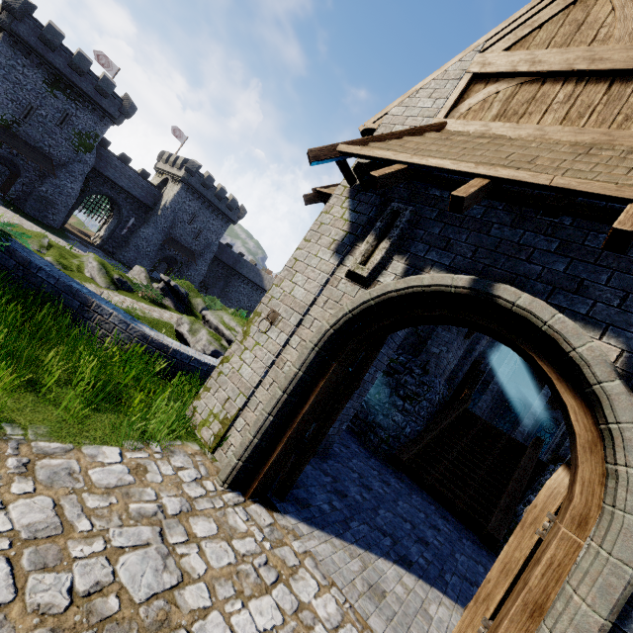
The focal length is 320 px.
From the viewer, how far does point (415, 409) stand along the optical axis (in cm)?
1119

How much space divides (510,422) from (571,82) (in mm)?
32911

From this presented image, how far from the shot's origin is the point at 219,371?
524cm

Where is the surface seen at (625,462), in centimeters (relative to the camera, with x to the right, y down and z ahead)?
(245, 116, 251)

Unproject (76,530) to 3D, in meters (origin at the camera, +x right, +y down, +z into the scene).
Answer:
(-1.95, 1.74, 2.58)

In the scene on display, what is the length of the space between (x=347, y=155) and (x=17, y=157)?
145 feet

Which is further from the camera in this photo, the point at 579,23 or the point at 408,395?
the point at 408,395

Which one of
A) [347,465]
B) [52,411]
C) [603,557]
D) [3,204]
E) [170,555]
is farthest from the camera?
[3,204]

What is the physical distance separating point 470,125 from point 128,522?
6.35 meters

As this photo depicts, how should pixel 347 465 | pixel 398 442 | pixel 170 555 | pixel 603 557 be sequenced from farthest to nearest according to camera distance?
pixel 398 442
pixel 347 465
pixel 170 555
pixel 603 557

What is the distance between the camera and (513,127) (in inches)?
167

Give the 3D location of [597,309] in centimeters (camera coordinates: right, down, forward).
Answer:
(279, -7, 313)

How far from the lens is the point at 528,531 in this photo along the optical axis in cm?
323

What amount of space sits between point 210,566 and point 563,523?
323 cm

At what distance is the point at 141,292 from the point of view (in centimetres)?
1914

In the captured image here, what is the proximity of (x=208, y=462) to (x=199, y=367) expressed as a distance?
2390mm

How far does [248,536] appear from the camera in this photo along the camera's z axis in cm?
368

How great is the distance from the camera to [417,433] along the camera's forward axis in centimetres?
1131

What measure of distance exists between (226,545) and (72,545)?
4.80 ft

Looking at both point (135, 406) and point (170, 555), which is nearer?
point (170, 555)

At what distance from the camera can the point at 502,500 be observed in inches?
376

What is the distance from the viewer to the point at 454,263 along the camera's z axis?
158 inches

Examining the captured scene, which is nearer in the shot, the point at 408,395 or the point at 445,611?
the point at 445,611
